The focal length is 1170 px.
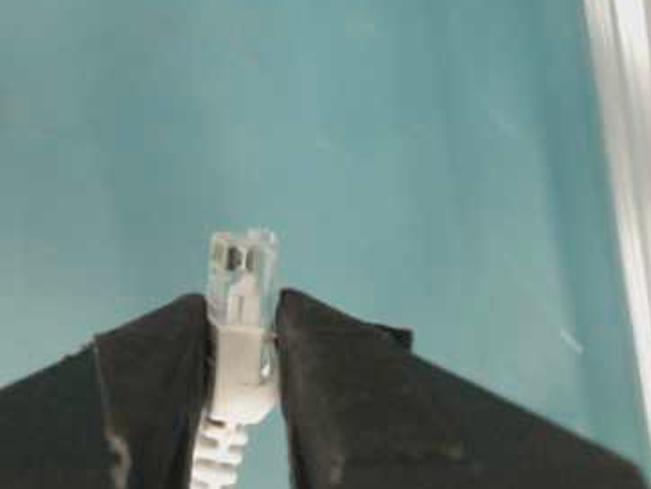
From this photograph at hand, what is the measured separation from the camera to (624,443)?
0.242m

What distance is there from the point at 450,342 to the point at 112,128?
0.264 ft

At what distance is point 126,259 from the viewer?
0.772 feet

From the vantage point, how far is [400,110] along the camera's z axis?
0.231 m

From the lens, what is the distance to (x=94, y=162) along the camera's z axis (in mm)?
232

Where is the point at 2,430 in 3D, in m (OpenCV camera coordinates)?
(-0.025, 0.015, 0.090)

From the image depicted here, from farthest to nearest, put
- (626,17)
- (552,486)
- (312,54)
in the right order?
(312,54), (626,17), (552,486)

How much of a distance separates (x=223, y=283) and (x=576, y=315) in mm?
103

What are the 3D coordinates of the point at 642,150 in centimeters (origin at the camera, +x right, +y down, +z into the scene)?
(5.4, -1.6, 20.3)

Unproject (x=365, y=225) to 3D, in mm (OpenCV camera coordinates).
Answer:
(8, -4, 234)

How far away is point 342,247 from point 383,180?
16 millimetres

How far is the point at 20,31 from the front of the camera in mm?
227

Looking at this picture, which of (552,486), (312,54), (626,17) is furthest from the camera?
(312,54)

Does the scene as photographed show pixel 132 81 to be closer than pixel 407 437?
No

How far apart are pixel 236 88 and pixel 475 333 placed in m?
0.069

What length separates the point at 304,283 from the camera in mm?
236

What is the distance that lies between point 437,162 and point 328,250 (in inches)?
1.09

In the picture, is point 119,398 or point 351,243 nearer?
point 119,398

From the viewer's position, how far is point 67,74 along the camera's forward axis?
0.229m

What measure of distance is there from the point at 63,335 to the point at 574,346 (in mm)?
104

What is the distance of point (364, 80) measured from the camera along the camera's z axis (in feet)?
0.753

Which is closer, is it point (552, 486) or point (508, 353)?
point (552, 486)

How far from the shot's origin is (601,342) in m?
0.238
